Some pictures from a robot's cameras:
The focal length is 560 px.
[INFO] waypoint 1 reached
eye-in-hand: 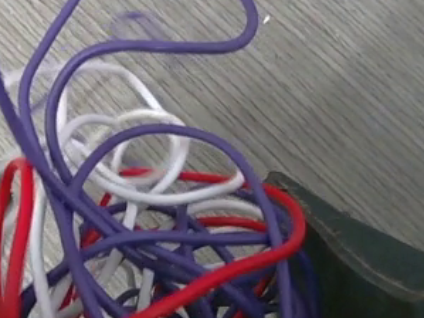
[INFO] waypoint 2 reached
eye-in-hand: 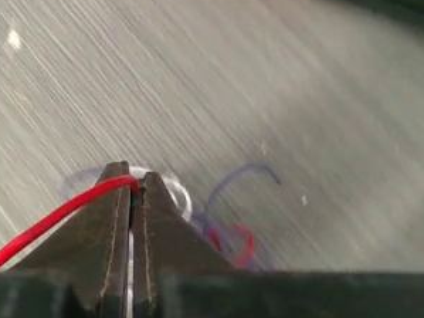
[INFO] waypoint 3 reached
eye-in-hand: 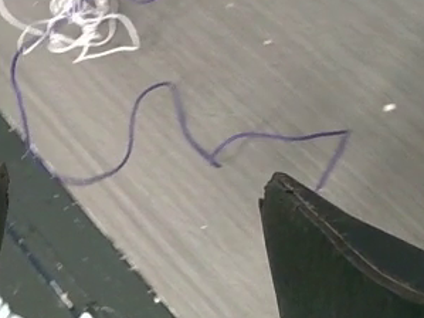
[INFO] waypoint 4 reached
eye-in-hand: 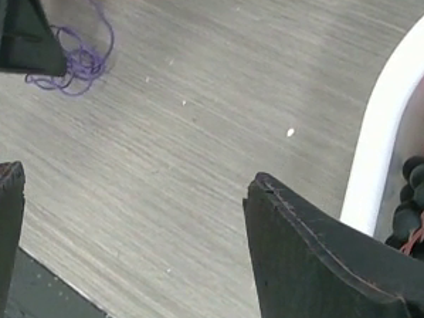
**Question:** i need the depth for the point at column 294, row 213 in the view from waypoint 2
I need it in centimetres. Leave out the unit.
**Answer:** 30.6

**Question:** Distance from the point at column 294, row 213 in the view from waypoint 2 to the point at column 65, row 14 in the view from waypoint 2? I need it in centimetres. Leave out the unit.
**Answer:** 17.7

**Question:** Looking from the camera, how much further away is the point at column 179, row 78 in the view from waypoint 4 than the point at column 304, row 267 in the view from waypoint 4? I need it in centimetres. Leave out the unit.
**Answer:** 31.0

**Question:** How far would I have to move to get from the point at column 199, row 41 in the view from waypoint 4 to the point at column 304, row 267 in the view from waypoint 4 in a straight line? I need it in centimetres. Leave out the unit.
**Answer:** 32.4

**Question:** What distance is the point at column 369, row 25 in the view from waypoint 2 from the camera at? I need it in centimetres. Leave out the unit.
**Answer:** 30.3

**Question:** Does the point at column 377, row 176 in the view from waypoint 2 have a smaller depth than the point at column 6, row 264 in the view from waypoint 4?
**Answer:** No.

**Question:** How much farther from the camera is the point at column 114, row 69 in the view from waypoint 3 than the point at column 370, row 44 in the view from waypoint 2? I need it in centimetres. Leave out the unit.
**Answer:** 7.7

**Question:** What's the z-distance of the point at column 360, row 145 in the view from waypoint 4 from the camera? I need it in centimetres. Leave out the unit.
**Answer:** 24.2

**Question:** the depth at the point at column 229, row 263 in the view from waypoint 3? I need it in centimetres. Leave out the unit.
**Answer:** 36.4

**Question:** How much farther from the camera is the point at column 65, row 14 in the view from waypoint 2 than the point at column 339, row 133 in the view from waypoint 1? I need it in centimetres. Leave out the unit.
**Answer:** 12.8

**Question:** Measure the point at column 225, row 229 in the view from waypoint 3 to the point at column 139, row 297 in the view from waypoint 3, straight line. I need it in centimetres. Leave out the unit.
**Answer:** 8.0

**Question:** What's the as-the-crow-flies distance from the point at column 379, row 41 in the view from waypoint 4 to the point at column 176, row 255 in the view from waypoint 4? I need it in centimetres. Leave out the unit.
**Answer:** 20.6

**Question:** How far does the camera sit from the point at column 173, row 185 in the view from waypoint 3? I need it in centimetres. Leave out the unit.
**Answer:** 37.2

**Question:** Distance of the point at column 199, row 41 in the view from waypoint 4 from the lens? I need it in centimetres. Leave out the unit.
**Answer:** 40.8

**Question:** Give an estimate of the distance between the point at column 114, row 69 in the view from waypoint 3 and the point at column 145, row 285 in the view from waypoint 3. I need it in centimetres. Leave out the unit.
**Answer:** 15.1

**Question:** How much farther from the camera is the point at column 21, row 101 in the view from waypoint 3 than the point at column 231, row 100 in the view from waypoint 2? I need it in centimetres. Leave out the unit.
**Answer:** 9.4

